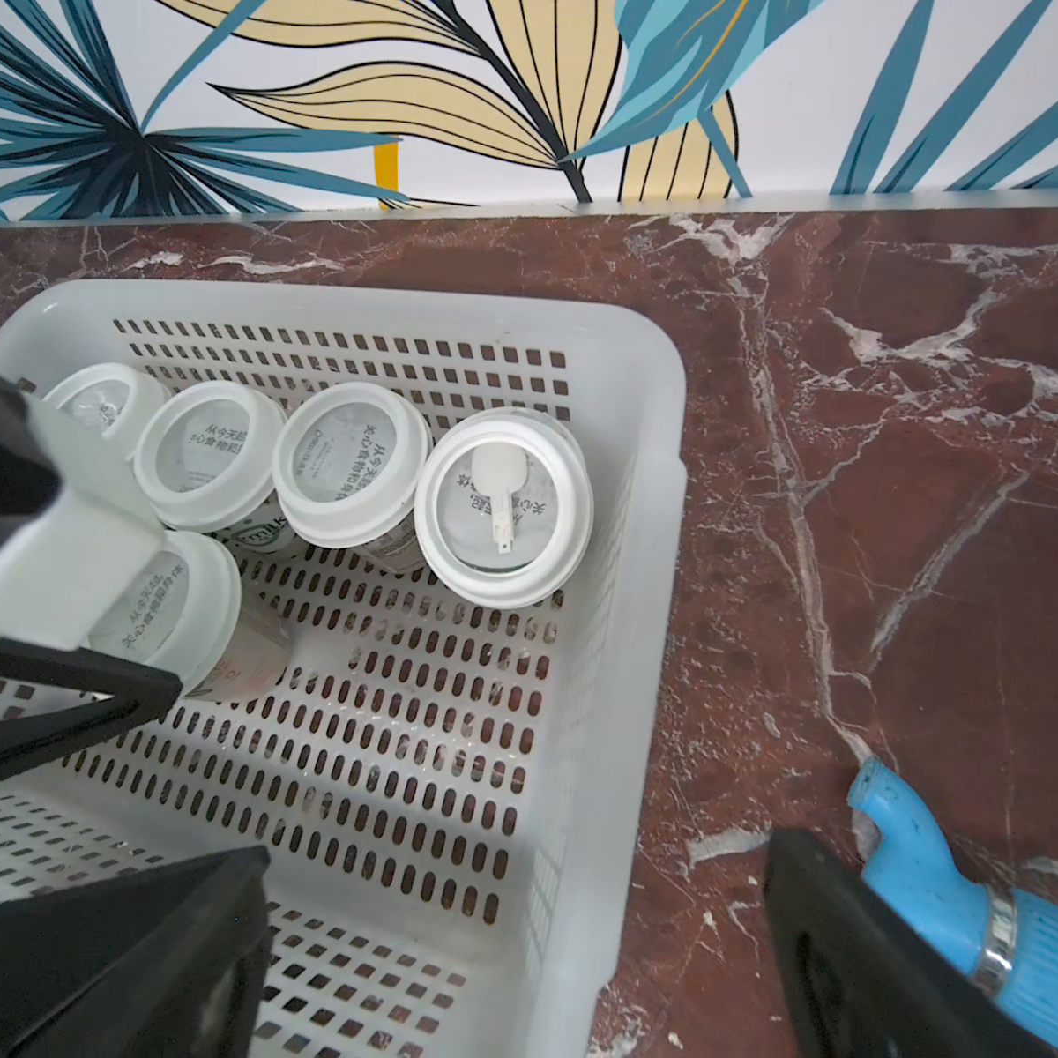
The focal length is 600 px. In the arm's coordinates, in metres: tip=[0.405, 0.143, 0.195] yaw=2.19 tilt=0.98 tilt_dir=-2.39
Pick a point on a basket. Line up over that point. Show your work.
Basket: at (434, 769)
Going straight down, the gripper lands at: (572, 864)
Offset right in the picture ≈ -0.074 m
Offset up in the picture ≈ 0.036 m
Picture right, in the arm's axes = (cos(yaw), sin(yaw)) = (cos(2.19), sin(2.19)) = (-0.580, 0.814)
Picture up, in the arm's axes = (-sin(yaw), cos(yaw)) = (-0.814, -0.580)
Move = offset right × picture right + offset up × picture up = -0.074 × (-0.580, 0.814) + 0.036 × (-0.814, -0.580) = (0.014, -0.081) m
Goal = tip + move = (0.405, 0.143) + (0.014, -0.081) = (0.419, 0.062) m
Length of the move = √(0.014² + (-0.081)²) = 0.082 m
Already lined up (within 0.02 m)? 0.082 ≥ 0.02, so no
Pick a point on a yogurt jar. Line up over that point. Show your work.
Yogurt jar: at (357, 438)
Going straight down, the gripper lands at: (572, 864)
Offset right in the picture ≈ -0.094 m
Offset up in the picture ≈ 0.158 m
Picture right, in the arm's axes = (cos(yaw), sin(yaw)) = (cos(2.19), sin(2.19)) = (-0.580, 0.814)
Picture up, in the arm's axes = (-sin(yaw), cos(yaw)) = (-0.814, -0.580)
Move = offset right × picture right + offset up × picture up = -0.094 × (-0.580, 0.814) + 0.158 × (-0.814, -0.580) = (-0.074, -0.168) m
Goal = tip + move = (0.405, 0.143) + (-0.074, -0.168) = (0.331, -0.025) m
Length of the move = √((-0.074)² + (-0.168)²) = 0.184 m
Already lined up (within 0.02 m)? 0.184 ≥ 0.02, so no
